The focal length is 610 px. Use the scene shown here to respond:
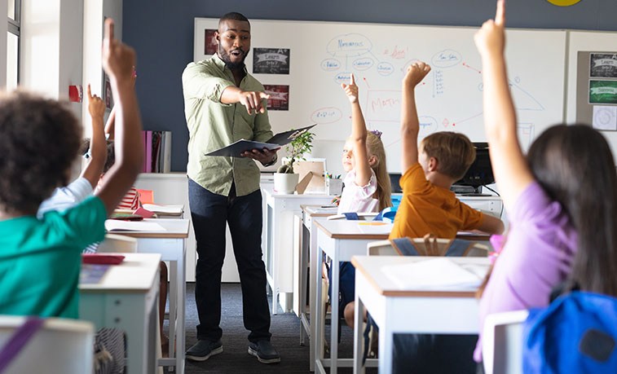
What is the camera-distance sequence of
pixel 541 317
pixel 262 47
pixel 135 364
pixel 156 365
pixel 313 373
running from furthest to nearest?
pixel 262 47 > pixel 313 373 > pixel 156 365 > pixel 135 364 > pixel 541 317

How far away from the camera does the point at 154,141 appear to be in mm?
4961

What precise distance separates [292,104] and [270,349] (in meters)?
2.71

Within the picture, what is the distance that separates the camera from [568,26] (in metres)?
5.59

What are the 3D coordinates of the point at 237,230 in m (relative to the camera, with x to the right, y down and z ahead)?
(-0.35, 0.21, 3.02)

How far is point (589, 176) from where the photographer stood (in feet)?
3.77

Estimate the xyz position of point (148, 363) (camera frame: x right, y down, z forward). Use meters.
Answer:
(-0.46, 0.51, 1.76)

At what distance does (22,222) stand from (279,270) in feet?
9.43

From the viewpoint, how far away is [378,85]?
5270 millimetres

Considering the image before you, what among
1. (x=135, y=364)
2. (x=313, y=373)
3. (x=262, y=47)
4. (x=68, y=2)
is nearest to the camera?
(x=135, y=364)

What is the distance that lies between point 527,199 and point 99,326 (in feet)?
3.17

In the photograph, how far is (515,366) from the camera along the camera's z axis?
1.22m

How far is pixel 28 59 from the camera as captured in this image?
3.50 m

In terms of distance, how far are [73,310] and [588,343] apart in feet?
3.12

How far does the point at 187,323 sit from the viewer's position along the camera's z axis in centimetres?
370

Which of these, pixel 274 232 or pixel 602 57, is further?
pixel 602 57

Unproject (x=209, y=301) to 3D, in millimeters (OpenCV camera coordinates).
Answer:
(-486, 561, 2982)

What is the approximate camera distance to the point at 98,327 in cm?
139

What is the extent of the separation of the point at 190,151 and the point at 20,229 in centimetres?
192

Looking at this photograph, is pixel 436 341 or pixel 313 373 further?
pixel 313 373

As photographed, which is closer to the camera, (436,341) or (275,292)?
(436,341)

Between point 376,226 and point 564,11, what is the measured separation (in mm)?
4093

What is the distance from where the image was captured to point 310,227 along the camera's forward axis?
10.3 feet
